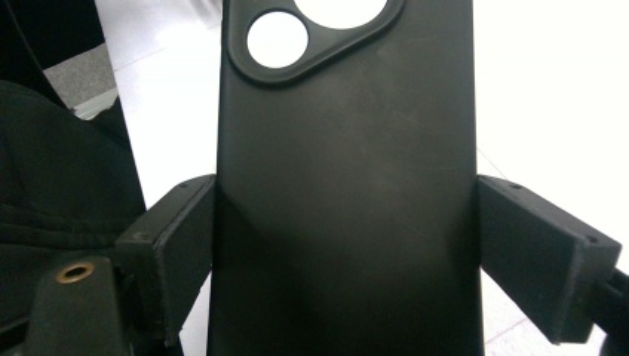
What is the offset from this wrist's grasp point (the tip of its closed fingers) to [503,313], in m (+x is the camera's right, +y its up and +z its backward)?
(0.083, -0.060, -0.043)

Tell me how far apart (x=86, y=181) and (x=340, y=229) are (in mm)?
226

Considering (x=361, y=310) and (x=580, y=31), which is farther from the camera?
(x=580, y=31)

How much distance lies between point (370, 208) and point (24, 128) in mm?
269

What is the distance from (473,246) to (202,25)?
0.298 meters

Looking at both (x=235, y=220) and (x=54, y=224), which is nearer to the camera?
(x=235, y=220)

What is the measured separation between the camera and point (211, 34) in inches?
11.21

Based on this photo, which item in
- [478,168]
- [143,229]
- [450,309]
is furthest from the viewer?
[478,168]

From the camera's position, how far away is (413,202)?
0.272 ft

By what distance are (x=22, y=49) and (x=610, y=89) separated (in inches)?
21.65

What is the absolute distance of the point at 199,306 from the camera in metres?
0.175

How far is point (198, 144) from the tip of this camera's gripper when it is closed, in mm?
151

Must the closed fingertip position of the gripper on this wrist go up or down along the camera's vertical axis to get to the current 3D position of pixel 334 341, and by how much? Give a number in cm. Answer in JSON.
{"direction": "down", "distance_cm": 3.5}

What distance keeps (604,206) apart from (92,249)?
0.300 meters

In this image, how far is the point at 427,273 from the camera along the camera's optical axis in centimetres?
8.1

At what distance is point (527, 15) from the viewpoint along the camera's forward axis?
24.5 centimetres

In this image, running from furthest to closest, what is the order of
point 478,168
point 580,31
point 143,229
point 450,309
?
point 580,31
point 478,168
point 450,309
point 143,229

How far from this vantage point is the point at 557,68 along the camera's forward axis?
21.8 centimetres

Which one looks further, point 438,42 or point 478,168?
point 478,168

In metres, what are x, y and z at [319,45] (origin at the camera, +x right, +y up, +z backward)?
(0.001, 0.035, -0.084)

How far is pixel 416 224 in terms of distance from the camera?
0.270ft

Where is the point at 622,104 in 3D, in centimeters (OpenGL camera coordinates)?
(19.1, 4.5, -19.9)

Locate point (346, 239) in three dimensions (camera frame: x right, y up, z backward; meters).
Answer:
(0.008, -0.016, -0.082)

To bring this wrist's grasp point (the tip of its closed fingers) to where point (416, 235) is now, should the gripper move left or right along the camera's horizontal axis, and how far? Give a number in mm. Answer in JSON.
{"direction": "right", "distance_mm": 17}

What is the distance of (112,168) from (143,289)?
0.753 feet

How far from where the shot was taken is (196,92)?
0.832ft

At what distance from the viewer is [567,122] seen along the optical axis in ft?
0.651
